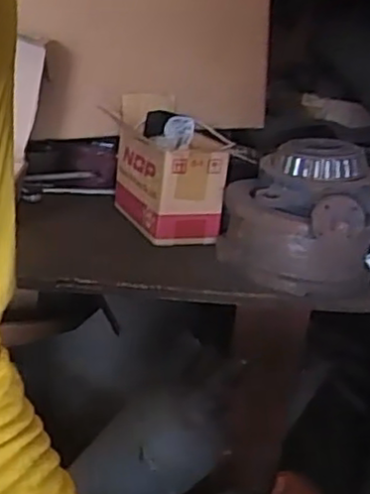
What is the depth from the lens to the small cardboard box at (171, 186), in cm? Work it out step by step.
Opposite edges: (121, 127), (214, 242)
Physical size parallel to the image plane: about 23.5 cm
Size in pixels = sqrt((214 - 121)^2 + (242 - 127)^2) = 148 px
Focal length: about 690 px
Depth = focal length * physical size / size in pixels = 690 * 23.5 / 148 = 109.6 cm
